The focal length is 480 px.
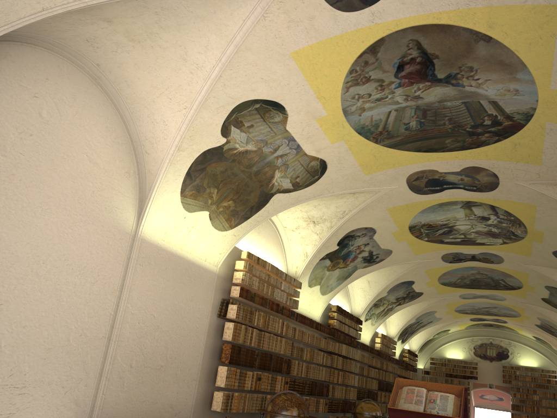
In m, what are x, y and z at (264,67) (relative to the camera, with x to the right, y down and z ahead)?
(-0.27, -2.79, 8.92)

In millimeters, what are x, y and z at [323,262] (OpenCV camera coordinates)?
(1618, 1565, 17181)

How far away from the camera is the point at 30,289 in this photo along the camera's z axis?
783cm

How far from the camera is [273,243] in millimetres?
15884

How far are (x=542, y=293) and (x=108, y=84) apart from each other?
68.3 ft

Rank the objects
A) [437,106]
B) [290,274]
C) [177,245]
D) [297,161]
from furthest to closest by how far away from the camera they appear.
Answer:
[290,274] > [297,161] > [177,245] > [437,106]

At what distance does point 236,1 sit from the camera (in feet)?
25.1

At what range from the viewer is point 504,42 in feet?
26.1

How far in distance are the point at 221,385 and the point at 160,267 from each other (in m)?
3.59

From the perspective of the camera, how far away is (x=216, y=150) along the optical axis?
10.4 m

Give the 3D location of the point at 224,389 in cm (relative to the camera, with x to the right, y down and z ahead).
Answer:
(-145, 463, 1307)

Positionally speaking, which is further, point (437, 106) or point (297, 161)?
point (297, 161)

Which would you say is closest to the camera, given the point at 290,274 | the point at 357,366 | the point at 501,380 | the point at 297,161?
the point at 297,161

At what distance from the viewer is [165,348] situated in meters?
10.7

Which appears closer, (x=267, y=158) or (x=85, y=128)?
(x=85, y=128)

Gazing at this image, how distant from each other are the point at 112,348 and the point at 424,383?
598 centimetres

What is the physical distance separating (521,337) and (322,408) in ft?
79.3

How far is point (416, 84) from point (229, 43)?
150 inches

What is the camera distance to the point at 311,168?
1230 cm

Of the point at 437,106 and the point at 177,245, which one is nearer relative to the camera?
the point at 437,106

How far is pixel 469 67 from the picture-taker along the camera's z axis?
28.9 feet

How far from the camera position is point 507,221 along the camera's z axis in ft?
50.5

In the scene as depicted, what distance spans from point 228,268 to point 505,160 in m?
7.61
